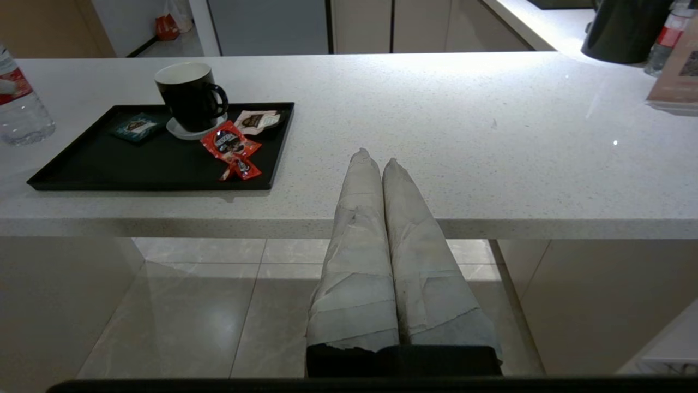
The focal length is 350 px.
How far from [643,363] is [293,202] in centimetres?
87.1

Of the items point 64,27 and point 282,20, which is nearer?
point 282,20

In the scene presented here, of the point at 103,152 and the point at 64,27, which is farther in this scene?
the point at 64,27

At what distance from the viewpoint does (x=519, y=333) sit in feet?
4.025

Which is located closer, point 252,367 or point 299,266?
point 252,367

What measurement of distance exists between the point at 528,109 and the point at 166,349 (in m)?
1.313

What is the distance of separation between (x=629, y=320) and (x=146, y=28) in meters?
4.565

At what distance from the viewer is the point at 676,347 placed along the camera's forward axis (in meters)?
0.732

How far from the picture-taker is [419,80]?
76.8cm

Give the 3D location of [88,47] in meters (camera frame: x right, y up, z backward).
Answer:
(-1.999, 1.141, -2.658)

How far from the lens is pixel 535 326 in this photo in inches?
45.22

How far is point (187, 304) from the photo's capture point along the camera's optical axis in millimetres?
1330

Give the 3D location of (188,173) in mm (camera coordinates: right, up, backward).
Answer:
(-243, 36, -528)

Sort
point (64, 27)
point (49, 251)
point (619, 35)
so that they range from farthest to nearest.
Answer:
point (64, 27), point (49, 251), point (619, 35)

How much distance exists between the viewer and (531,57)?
2.837ft

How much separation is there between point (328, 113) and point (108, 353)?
46.74 inches

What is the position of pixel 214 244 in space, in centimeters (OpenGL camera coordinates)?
(-59.1, -20.5, -153.4)

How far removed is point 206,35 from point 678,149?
2.136 metres

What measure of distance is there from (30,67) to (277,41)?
133.1 cm

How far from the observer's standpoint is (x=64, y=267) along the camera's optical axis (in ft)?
3.571

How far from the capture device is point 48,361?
1039 millimetres

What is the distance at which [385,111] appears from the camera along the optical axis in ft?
2.172

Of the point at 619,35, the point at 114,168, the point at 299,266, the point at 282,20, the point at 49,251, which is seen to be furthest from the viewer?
the point at 282,20
